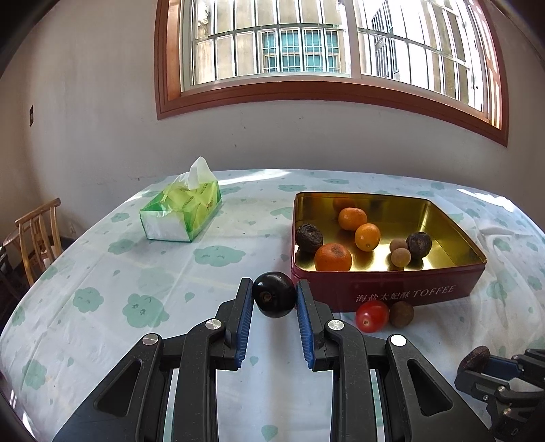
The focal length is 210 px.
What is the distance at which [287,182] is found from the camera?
49.6 cm

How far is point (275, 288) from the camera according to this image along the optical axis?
111mm

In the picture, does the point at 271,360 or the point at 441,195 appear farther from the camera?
the point at 441,195

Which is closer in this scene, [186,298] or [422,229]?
[186,298]

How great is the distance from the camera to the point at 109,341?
0.142 meters

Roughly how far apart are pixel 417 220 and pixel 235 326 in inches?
14.04

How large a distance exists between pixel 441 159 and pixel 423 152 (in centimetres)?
9.3

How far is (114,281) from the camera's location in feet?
0.713

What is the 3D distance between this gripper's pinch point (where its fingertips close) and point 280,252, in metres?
0.138

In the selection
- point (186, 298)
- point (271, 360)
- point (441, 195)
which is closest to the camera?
point (271, 360)

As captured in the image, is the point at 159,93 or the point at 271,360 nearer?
the point at 271,360

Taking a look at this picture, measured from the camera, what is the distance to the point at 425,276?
0.149 meters

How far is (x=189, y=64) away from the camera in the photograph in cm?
64.5

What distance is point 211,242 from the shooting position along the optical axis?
0.293 meters

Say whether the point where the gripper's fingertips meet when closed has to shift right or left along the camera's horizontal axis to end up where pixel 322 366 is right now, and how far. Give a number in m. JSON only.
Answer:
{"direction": "right", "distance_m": 0.019}

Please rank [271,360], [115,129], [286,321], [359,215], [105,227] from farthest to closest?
[115,129] > [105,227] > [359,215] > [286,321] > [271,360]

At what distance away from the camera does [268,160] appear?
2.312 ft

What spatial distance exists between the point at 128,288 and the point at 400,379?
276mm

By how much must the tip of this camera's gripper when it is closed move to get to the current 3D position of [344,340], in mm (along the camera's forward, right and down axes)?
(-61, 27, 7)

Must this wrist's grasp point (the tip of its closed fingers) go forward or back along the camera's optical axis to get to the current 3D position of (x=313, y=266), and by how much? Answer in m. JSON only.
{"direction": "forward", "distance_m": 0.109}

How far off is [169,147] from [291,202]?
24.90 inches

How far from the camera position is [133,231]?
1.088 ft

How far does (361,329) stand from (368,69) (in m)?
0.971

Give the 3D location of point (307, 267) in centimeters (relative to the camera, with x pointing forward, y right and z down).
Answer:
(23.7, 3.9, 4.3)

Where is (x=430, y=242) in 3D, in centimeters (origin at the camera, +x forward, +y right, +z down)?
(22.2, 20.9, 1.6)

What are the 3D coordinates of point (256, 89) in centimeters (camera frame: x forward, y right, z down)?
(57.4, -5.7, -46.2)

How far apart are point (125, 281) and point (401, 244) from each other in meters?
0.363
